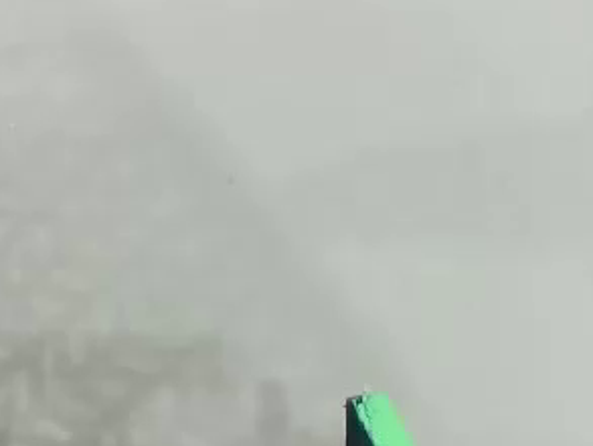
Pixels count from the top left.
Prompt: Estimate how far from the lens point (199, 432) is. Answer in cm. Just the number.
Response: 24.2

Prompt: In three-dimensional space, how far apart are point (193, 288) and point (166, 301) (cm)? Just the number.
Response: 1.0

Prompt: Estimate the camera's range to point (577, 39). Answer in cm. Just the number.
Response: 27.1

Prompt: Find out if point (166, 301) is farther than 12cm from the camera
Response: Yes

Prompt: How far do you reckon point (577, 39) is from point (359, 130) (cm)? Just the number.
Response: 9.9

